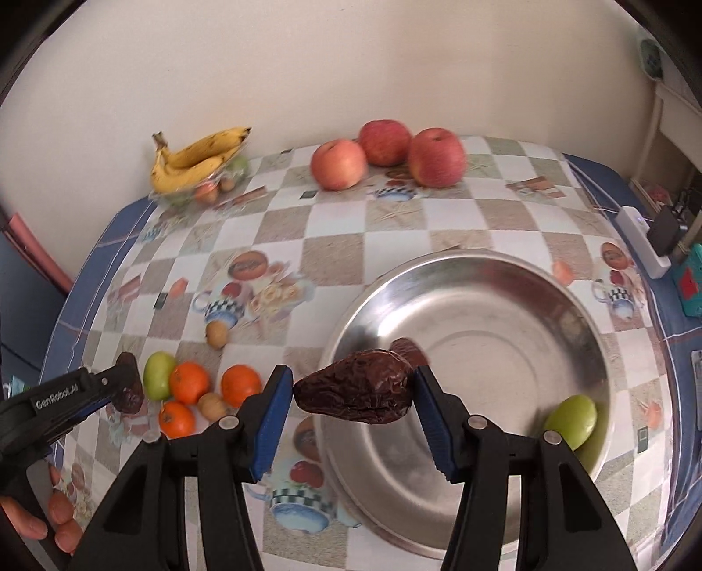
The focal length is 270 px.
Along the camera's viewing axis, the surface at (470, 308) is 21.8 centimetres out.
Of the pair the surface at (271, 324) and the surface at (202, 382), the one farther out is the surface at (271, 324).
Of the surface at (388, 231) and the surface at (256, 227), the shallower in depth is the surface at (388, 231).
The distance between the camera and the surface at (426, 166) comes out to 28.1 centimetres.
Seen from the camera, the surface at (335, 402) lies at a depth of 10.6 centimetres.
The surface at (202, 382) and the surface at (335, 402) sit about 15.9 centimetres from each other.
